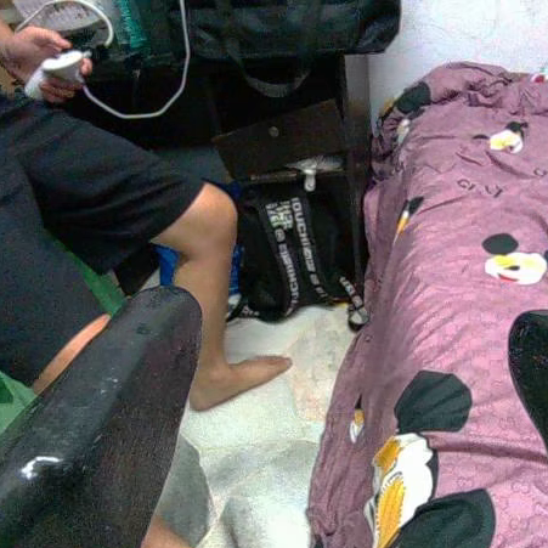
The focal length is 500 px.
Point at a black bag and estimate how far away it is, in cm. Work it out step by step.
Location: (237, 30)
Opposite edges: (192, 48), (383, 48)
Size in the image = 383 − 192 = 191 px
Real size ≈ 37.3 cm
Depth = focal length × real size ÷ size in the image = 500 × 37.3 ÷ 191 = 97.6 cm
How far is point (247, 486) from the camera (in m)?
0.957
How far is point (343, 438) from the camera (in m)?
0.989
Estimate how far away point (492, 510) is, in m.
0.416
